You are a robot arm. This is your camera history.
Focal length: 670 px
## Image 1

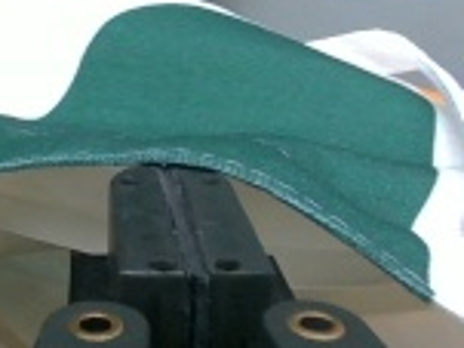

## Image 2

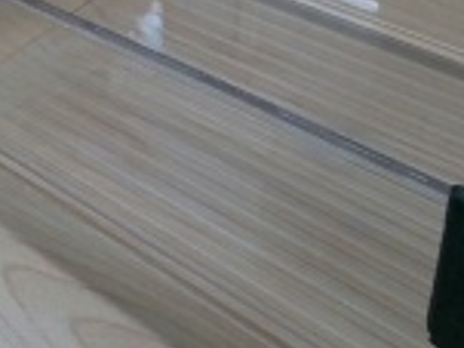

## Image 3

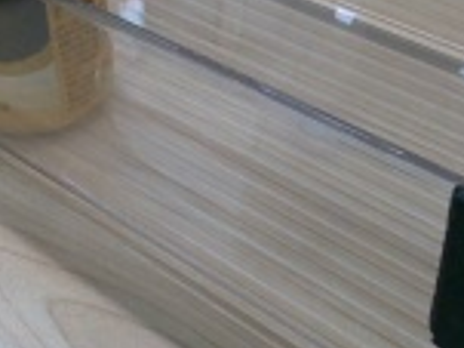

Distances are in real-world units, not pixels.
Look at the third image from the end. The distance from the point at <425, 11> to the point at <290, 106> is 136.2 centimetres.
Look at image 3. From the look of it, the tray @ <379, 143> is 12.9 centimetres from the camera.
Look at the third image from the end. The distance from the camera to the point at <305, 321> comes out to 7.6 centimetres.
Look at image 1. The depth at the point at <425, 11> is 145.7 centimetres.
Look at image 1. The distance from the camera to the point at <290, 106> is 18.5 centimetres.
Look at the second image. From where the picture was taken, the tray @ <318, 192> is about 22.5 centimetres away.
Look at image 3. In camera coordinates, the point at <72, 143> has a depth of 22.1 centimetres.
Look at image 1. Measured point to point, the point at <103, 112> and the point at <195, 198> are 7.9 centimetres apart.
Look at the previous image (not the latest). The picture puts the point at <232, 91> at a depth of 14.1 centimetres.
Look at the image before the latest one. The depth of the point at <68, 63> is 26.1 centimetres.
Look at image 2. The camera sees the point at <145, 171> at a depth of 22.8 centimetres.
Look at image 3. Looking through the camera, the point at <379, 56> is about 28.0 centimetres away.
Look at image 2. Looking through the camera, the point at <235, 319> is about 19.4 centimetres away.
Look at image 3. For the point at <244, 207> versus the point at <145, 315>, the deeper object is the point at <244, 207>.
